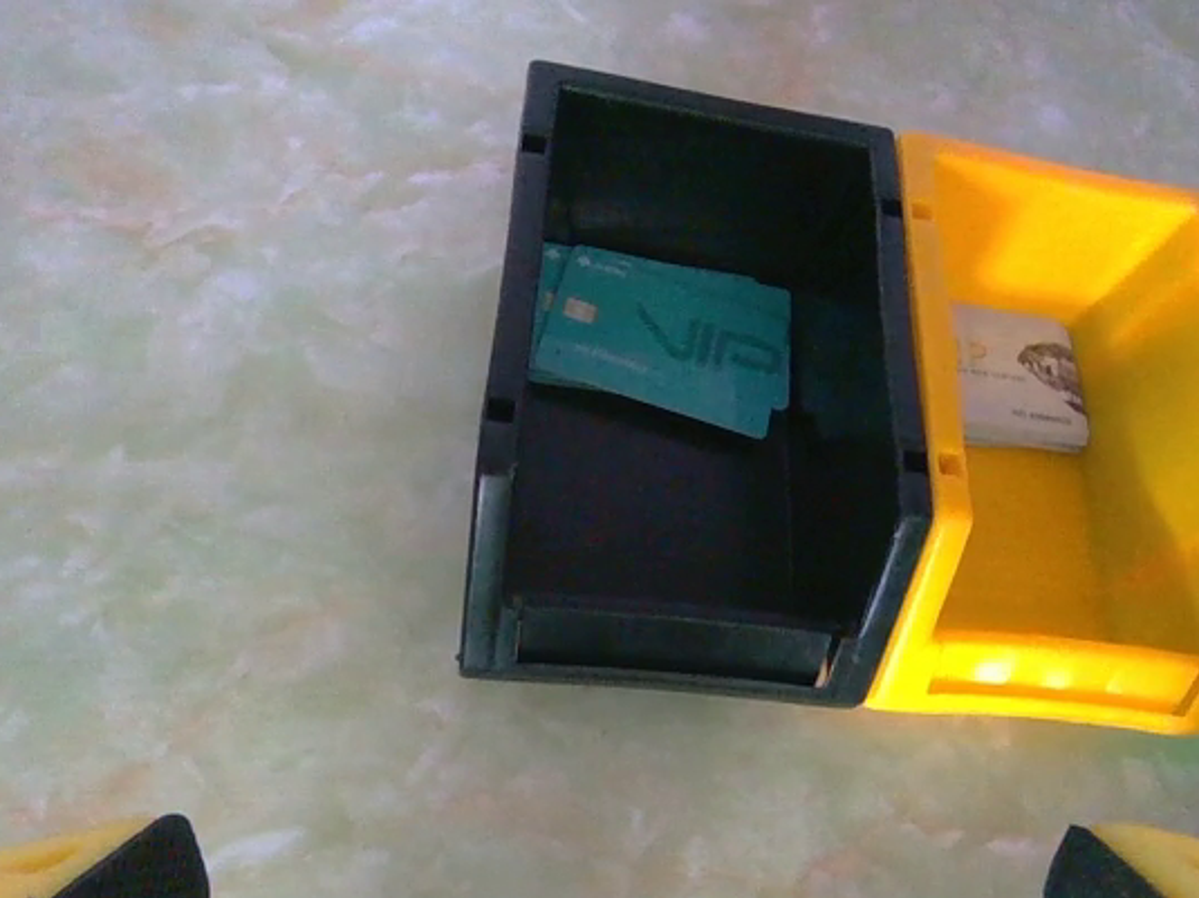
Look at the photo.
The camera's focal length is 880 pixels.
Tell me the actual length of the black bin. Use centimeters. 18.2 cm
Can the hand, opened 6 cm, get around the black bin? No
